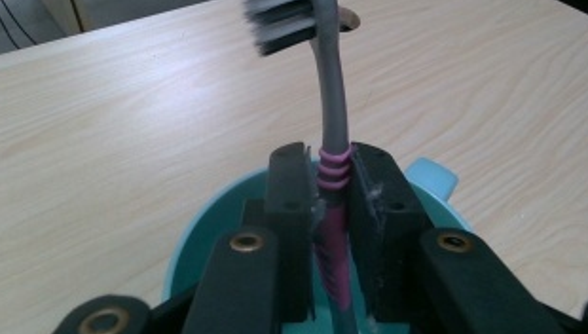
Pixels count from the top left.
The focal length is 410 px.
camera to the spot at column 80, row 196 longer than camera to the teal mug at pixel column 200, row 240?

Yep

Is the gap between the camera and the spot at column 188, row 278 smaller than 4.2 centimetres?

Nope

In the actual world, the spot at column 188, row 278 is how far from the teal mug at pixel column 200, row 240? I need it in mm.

~9 millimetres

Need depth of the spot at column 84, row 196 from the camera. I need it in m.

That's 0.235 metres.

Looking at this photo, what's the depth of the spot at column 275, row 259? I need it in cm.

It's 6.9 centimetres away.

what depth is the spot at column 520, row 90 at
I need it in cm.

It's roughly 33.6 centimetres from the lens.

